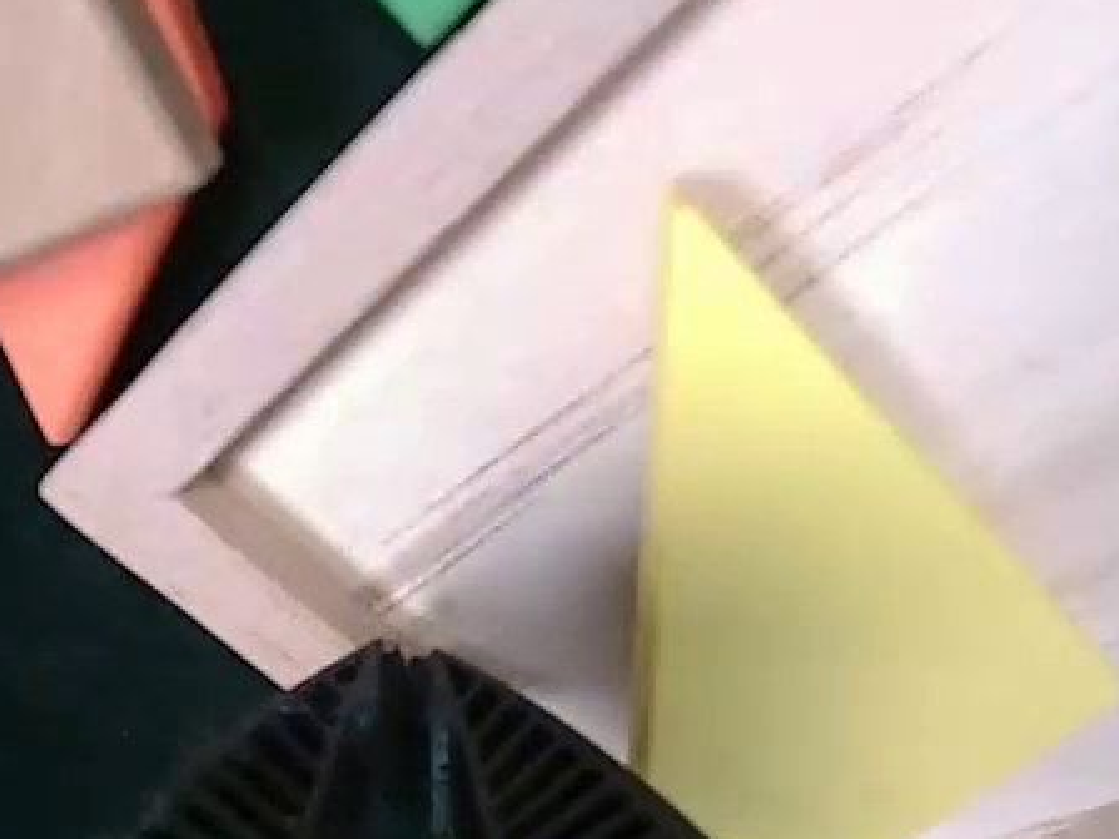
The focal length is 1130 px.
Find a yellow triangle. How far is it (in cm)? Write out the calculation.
Position in the image: (824, 594)
Edge pixels: (636, 687), (908, 439)
Span in the image = √((908 - 636)² + (687 - 439)²) = 368 px
Actual span ≈ 3.9 cm
Depth = focal length · actual span / span in the image = 1130 · 3.9 / 368 = 12.0 cm
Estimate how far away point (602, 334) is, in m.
0.106
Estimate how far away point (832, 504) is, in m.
0.110
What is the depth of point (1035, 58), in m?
0.091
